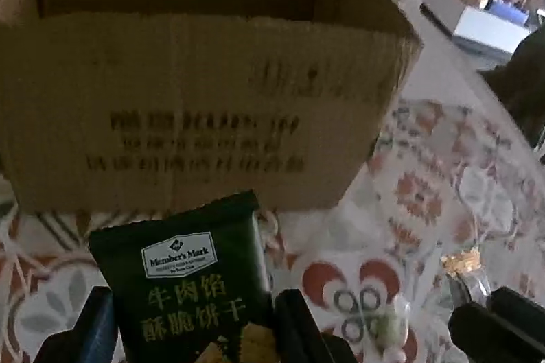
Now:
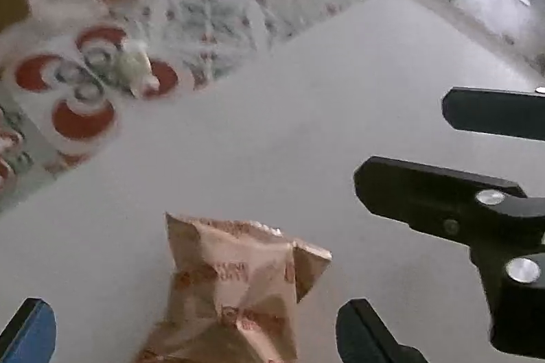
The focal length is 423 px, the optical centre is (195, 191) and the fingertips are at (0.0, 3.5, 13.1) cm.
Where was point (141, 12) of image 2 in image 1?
[417, 265]
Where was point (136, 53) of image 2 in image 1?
[401, 317]
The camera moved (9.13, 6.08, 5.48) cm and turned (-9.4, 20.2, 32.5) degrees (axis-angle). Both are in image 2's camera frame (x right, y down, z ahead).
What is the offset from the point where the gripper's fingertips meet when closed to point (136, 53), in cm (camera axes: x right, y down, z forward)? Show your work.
Same point in image 1: (401, 317)
Lens distortion: too large to triangulate
Estimated depth ≈ 23.0 cm
Right of the camera ≈ -3.3 cm
Down from the camera ≈ -7.9 cm
From the fingertips = (right, down, depth) - fingertips = (-3.3, -7.9, 23.0) - (0.0, 3.5, 13.1) = (-3.3, -11.4, 9.9) cm
Between the fingers? no
